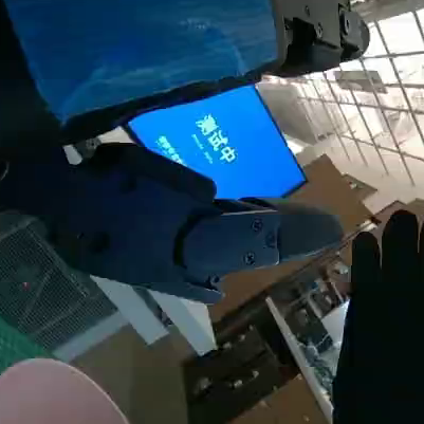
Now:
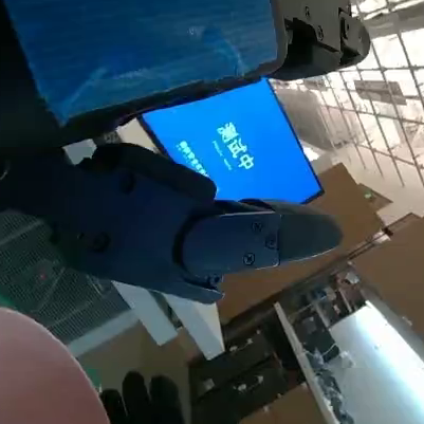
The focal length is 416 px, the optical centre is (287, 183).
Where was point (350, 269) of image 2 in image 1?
[338, 259]
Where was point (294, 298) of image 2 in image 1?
[285, 292]
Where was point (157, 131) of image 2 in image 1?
[134, 127]
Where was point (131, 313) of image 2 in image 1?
[119, 315]
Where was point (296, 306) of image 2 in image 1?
[288, 299]
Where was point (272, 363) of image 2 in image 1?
[266, 357]
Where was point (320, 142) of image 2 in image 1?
[303, 134]
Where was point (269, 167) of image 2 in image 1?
[251, 159]
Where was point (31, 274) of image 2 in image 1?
[12, 282]
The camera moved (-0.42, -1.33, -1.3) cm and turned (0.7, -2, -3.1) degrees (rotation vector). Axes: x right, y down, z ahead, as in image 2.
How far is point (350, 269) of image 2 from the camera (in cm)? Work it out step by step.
Match in image 1: (338, 259)
Lens distortion: small
Corrected for the turn = (338, 259) rotated by (-0.7, 2, 3.1) degrees = (349, 268)
Disparity in x = 349 − 350 = -1 px, too small to triangulate
Estimated depth ≈ 366.0 cm
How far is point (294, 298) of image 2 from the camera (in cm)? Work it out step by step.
Match in image 1: (285, 292)
Lens distortion: small
Corrected for the turn = (285, 292) rotated by (-0.7, 2, 3.1) degrees = (293, 298)
Disparity in x = 293 − 294 = -1 px, too small to triangulate
Estimated depth ≈ 351.4 cm
